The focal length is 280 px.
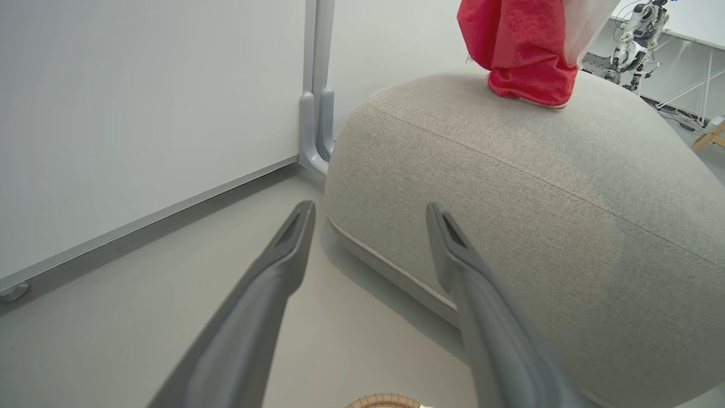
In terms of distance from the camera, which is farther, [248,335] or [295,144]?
[295,144]

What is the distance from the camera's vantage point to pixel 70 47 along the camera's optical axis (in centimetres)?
30.2

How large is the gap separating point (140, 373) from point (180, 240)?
246 mm

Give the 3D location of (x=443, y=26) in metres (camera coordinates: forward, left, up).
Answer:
(1.003, -0.299, 0.626)

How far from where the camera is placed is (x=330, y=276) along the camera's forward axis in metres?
0.544

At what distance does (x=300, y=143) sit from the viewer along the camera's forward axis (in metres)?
0.704

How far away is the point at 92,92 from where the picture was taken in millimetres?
340

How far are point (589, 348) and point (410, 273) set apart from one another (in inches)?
9.08

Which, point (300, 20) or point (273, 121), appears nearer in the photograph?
point (300, 20)

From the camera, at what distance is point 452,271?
8.1 cm

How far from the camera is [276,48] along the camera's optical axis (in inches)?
20.80

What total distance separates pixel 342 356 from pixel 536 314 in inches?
11.31

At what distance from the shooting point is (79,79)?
1.060 feet

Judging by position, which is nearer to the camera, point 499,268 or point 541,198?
point 541,198

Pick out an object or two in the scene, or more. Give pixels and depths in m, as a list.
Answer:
- grey wall rail (317, 85): 0.662 m
- seat (538, 198): 0.298 m

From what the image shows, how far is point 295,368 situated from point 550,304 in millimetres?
357

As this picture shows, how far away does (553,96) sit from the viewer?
381mm

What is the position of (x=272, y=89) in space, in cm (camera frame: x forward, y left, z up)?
(56.6, 18.6, 22.0)
